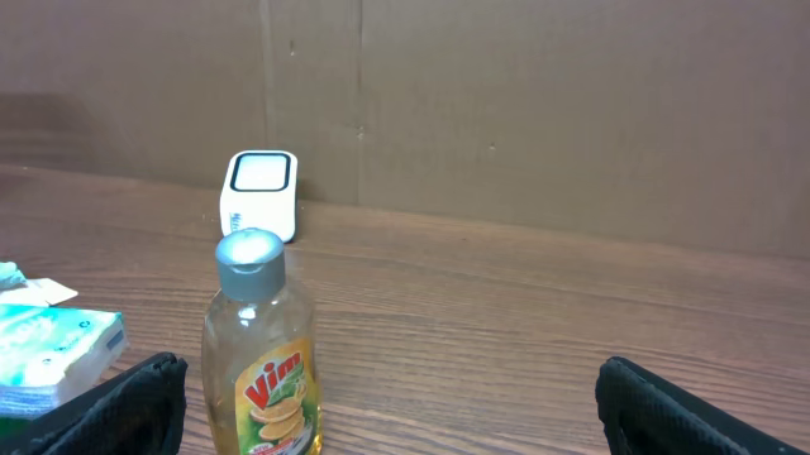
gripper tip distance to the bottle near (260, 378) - 13.8 cm
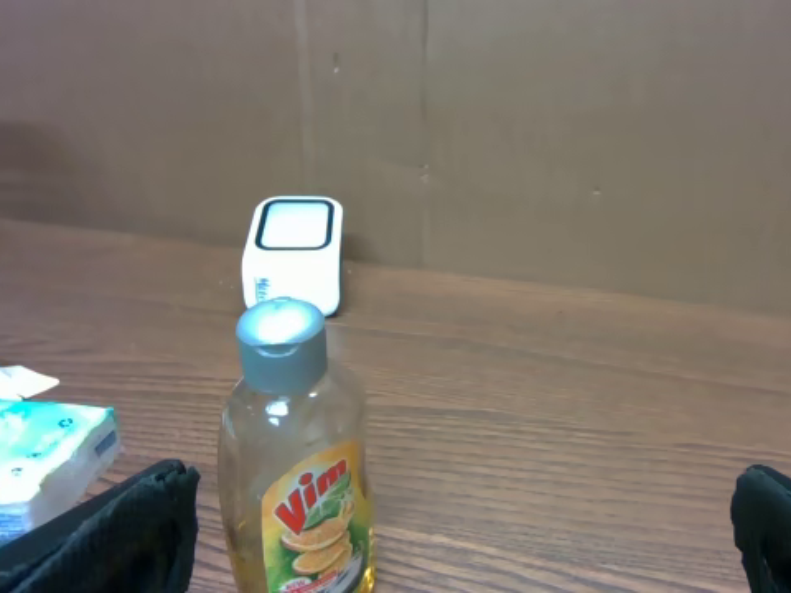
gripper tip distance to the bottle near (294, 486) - 13.6 cm
